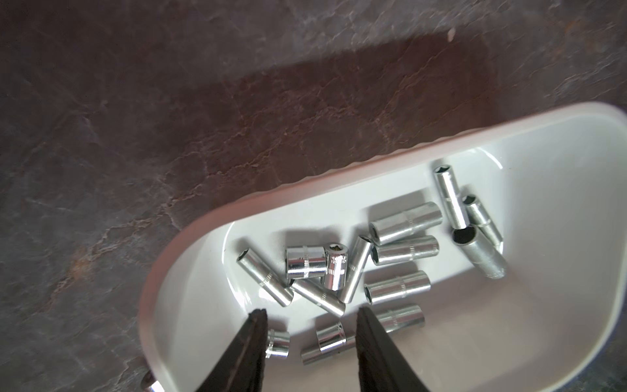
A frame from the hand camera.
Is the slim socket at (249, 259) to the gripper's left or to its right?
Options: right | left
left
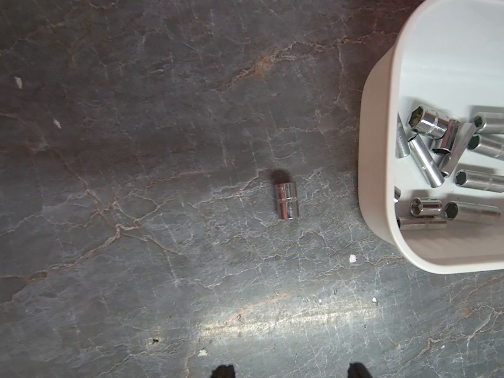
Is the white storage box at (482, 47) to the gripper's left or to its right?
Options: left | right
right
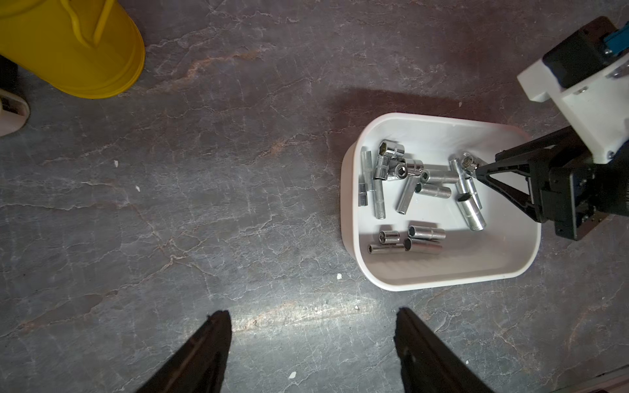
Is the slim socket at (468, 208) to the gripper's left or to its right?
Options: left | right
right
